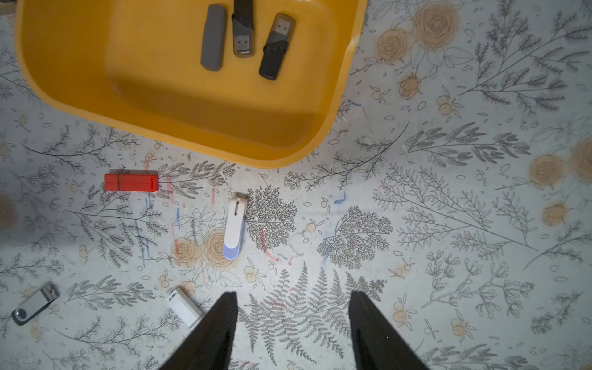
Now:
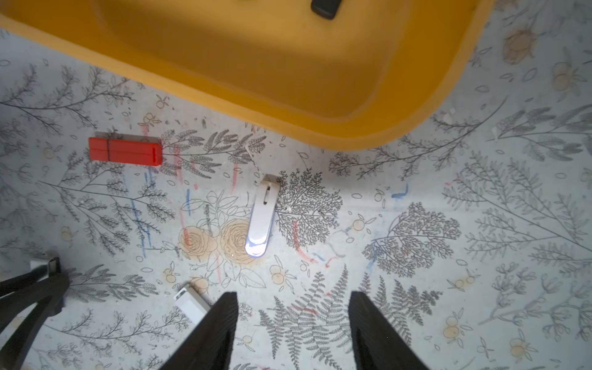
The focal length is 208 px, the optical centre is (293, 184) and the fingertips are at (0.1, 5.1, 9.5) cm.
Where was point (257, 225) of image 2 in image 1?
[230, 233]
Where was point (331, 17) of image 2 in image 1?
[274, 79]
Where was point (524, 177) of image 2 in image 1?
[433, 180]
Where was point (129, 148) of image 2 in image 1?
[134, 180]
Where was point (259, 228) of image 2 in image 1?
[232, 235]
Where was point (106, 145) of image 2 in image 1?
[116, 178]
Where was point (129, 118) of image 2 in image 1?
[134, 157]
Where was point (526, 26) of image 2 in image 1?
[412, 73]
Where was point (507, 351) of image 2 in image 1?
[450, 331]
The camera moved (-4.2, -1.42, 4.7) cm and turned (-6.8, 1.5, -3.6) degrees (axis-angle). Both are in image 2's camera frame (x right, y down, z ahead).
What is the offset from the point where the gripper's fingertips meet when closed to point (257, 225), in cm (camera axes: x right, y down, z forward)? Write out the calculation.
Same point in image 1: (230, 233)
Lens distortion: small
With the camera's turn undone = (230, 233) rotated by (6.8, -1.5, 3.6) degrees = (223, 204)
Shift in x = 223 - 257 = -34 px
Pixels from centre = 223 - 293 = -70 px
Depth = (focal length * move right - pixels from centre * move ahead) / shift = (208 * (-4.2) - (-70) * 4.7) / (-34) = (-873.6 - (-329)) / (-34) = -544.6 / (-34) = 16.0 cm
Right of the camera ≈ -2.8 cm
Down from the camera ≈ 2.9 cm
From the fingertips = (right, down, depth) - fingertips = (-2.8, 2.9, 16.0) - (0.1, 5.1, 9.5) = (-2.9, -2.2, 6.5) cm
Between the fingers? no
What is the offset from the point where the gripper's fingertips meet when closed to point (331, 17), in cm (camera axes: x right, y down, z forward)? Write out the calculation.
Same point in image 1: (274, 79)
Lens distortion: small
With the camera's turn undone = (274, 79) rotated by (6.8, -1.5, 3.6) degrees = (275, 44)
Shift in x = 275 - 331 = -56 px
Pixels from centre = 275 - 293 = -18 px
Depth = (focal length * move right - pixels from centre * move ahead) / shift = (208 * (-4.2) - (-18) * 4.7) / (-56) = (-873.6 - (-84.6)) / (-56) = -789 / (-56) = 14.1 cm
Right of the camera ≈ 2.6 cm
Down from the camera ≈ -10.6 cm
From the fingertips = (right, down, depth) - fingertips = (2.6, -10.6, 14.1) - (0.1, 5.1, 9.5) = (2.5, -15.7, 4.6) cm
Between the fingers? no
